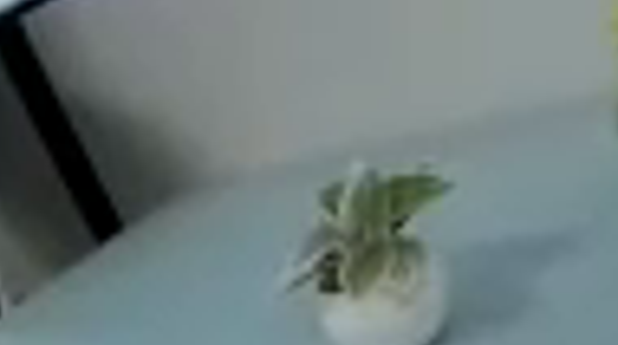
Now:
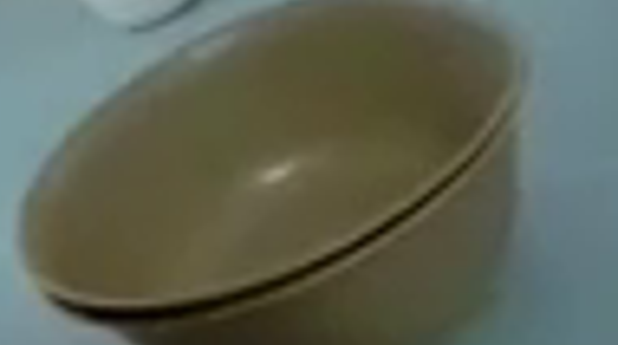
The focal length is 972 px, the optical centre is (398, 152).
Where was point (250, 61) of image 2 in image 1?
out of view
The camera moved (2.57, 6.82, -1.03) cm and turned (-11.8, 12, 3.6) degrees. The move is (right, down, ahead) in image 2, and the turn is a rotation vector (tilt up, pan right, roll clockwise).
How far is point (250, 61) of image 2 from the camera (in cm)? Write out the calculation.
Match in image 1: out of view, so can't triangulate
Estimated depth ≈ 25.2 cm
